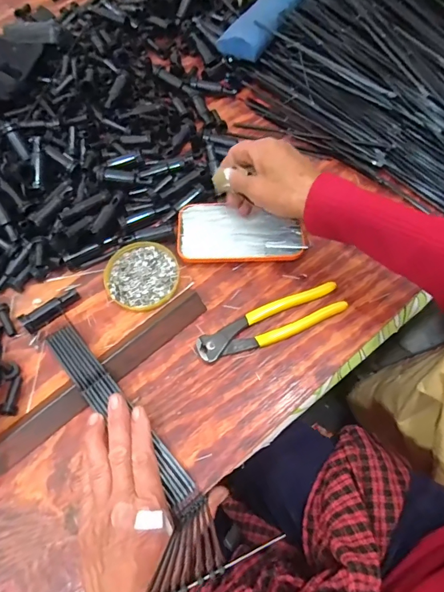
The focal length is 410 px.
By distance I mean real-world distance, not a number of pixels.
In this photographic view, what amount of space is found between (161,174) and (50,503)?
37.9 cm

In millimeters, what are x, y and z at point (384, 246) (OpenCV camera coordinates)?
(148, -45, 376)

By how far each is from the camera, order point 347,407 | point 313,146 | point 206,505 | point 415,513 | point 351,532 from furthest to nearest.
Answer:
1. point 347,407
2. point 313,146
3. point 415,513
4. point 351,532
5. point 206,505

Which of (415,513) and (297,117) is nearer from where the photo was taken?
(415,513)

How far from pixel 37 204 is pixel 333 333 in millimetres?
381

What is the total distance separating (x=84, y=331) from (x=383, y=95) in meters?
0.47

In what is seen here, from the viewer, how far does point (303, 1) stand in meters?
0.59

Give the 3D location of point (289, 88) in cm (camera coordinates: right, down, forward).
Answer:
(9.4, -29.1, 58.1)

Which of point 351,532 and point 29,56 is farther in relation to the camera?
point 29,56

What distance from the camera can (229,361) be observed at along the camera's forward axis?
43.3cm

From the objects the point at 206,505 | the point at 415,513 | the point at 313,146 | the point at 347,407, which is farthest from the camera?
the point at 347,407

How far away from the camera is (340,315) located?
45.1cm

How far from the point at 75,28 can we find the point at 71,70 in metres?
0.15

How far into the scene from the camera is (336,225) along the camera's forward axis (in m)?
0.38

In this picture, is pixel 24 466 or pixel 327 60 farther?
pixel 327 60

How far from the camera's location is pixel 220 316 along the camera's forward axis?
0.46 metres

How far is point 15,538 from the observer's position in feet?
1.22

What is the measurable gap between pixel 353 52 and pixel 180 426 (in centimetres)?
52.6

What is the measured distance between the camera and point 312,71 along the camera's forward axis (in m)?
0.57

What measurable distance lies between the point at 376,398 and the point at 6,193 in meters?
0.82

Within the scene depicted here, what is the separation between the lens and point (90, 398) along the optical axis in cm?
40.5

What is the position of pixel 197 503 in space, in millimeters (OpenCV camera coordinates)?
(-22, 187, 375)

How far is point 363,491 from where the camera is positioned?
0.50 meters
